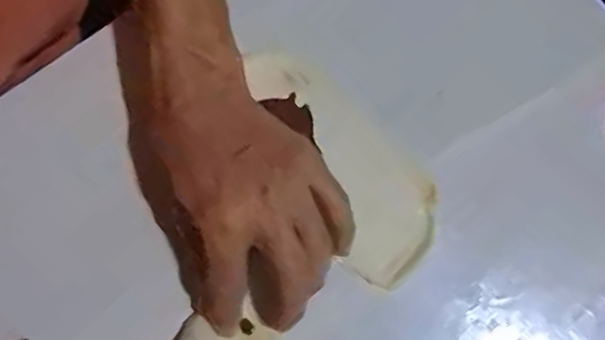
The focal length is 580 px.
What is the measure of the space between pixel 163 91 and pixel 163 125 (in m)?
0.019

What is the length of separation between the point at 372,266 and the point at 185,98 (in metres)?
0.151

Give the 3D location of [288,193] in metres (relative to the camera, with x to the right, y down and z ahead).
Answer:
(-0.008, 0.013, 0.300)

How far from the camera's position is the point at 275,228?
295mm

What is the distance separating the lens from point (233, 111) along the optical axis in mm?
308

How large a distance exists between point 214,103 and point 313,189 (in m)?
0.070

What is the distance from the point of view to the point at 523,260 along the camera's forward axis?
1.310 ft

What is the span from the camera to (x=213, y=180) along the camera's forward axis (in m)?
0.291

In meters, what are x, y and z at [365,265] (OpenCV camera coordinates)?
(0.038, 0.059, 0.358)

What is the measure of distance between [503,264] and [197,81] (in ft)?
0.792

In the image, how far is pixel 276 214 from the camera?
0.295 metres

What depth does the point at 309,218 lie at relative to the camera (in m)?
0.308

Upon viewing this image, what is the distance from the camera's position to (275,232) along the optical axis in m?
0.295

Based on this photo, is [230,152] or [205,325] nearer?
[230,152]

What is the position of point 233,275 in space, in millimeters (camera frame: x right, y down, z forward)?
(-35, 54, 295)

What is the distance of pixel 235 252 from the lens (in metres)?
0.289

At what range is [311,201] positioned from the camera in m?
0.309

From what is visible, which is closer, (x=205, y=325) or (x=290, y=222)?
(x=290, y=222)

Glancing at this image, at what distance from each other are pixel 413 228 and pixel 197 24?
0.582 ft

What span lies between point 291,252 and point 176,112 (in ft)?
0.318
